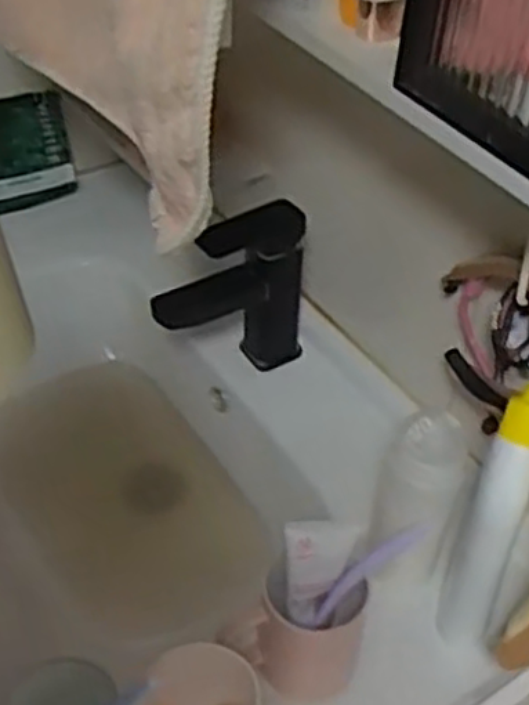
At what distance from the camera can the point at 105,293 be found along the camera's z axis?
100.4cm

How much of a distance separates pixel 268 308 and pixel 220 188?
0.526 feet

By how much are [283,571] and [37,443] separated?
0.391 meters

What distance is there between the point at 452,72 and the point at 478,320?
0.251 m

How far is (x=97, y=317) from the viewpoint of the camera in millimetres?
997

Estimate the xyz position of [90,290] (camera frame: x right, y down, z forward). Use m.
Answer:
(-0.185, -0.065, 1.001)

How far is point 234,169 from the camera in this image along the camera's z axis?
3.139 ft

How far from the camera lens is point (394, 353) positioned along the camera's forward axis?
1033mm

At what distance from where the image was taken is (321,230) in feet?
3.227

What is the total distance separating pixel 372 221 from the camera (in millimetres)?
942

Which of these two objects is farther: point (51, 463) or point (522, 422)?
point (51, 463)

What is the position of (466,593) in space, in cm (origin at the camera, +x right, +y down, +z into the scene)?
(15.2, 18.1, 69.3)

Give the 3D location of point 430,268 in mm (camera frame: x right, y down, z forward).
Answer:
(167, -84, 936)

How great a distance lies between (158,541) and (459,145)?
0.531 meters

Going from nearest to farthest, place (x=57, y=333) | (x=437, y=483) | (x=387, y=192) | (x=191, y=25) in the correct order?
(x=191, y=25), (x=437, y=483), (x=387, y=192), (x=57, y=333)

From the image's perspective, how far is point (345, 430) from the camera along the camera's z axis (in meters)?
0.893

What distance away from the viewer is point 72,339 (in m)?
0.994

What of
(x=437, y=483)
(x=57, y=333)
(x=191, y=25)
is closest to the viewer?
(x=191, y=25)

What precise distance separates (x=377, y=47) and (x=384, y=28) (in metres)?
0.017

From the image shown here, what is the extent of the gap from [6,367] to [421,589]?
540mm

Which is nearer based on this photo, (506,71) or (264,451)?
(506,71)

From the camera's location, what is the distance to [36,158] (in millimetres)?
1065

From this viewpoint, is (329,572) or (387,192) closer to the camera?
(329,572)
